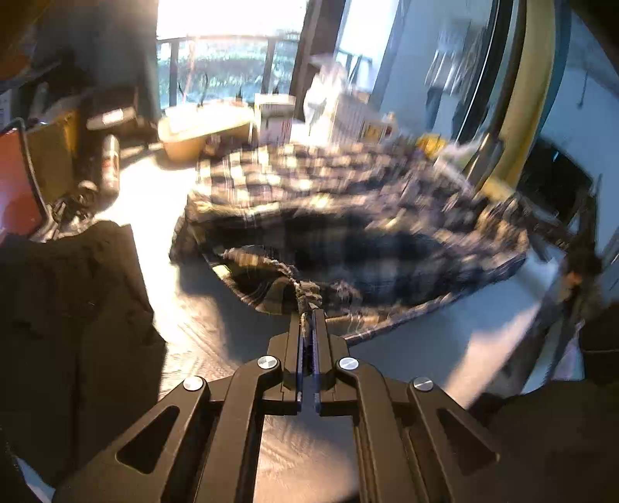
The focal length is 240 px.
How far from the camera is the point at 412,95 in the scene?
5.464 feet

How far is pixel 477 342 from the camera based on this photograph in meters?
0.209

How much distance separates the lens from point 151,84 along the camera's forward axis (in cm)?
26.9

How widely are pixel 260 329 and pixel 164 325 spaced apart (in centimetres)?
8.3

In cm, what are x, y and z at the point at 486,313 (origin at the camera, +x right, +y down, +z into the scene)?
(24.1, 7.8, 24.4)

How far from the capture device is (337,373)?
74 mm

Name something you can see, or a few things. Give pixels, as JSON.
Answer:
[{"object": "plaid pants", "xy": [348, 216]}]

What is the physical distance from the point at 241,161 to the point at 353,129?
0.273m

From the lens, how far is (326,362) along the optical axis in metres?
0.079

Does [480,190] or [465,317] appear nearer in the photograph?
[465,317]

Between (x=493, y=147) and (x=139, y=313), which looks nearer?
(x=139, y=313)

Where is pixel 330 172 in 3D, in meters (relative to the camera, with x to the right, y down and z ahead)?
(0.038, -0.132, 0.363)

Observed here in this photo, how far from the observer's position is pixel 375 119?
0.473 m

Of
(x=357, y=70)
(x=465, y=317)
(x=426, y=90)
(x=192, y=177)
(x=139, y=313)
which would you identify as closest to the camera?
(x=139, y=313)

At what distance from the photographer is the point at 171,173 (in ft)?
1.045

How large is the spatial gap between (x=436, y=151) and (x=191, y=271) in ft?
1.908

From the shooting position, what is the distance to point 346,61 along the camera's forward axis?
1715 millimetres

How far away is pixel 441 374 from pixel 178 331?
0.239m
